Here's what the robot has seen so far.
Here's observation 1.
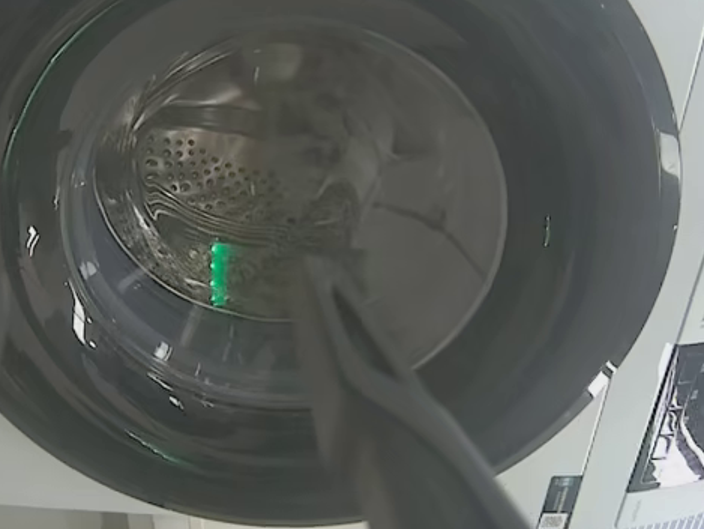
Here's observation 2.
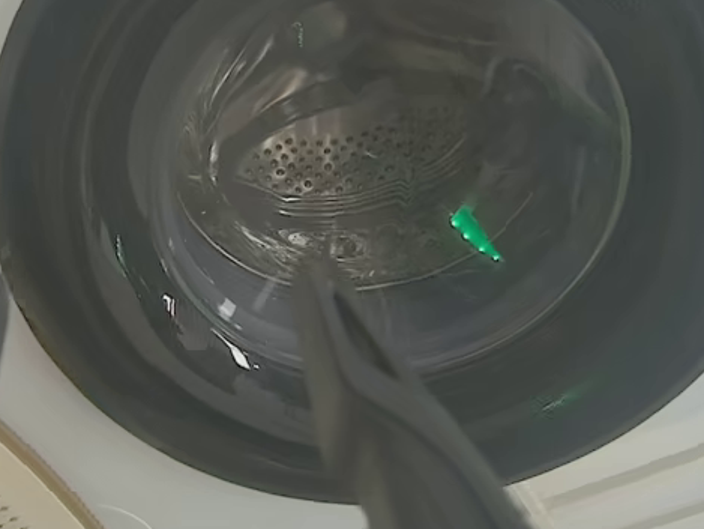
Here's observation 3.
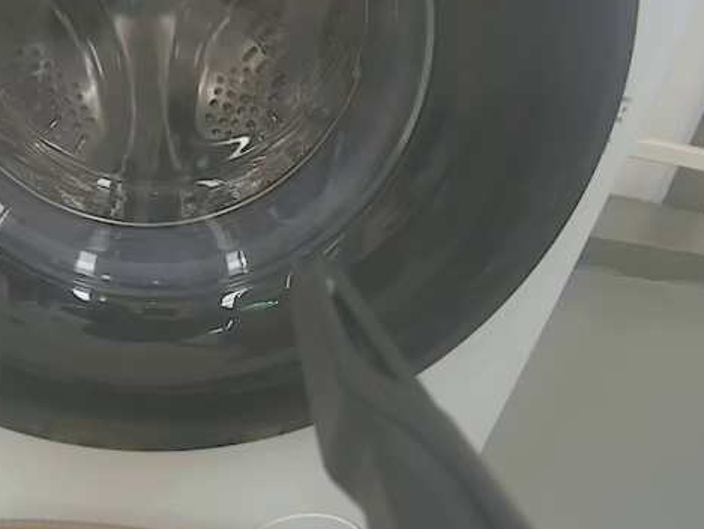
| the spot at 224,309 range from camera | 458 mm |
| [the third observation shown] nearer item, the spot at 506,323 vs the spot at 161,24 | the spot at 161,24 |
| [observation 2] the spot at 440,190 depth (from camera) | 560 mm |
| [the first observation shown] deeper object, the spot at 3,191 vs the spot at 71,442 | the spot at 71,442 |
